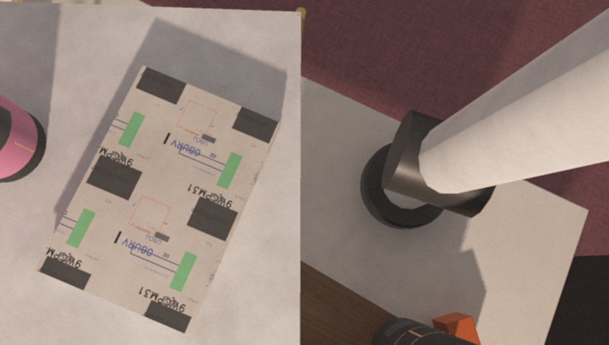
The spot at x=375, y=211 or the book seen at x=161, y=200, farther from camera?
the spot at x=375, y=211
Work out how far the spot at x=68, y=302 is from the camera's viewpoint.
14.0 in
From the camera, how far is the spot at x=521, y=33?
63.6 in
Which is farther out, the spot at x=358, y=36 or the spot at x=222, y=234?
the spot at x=358, y=36
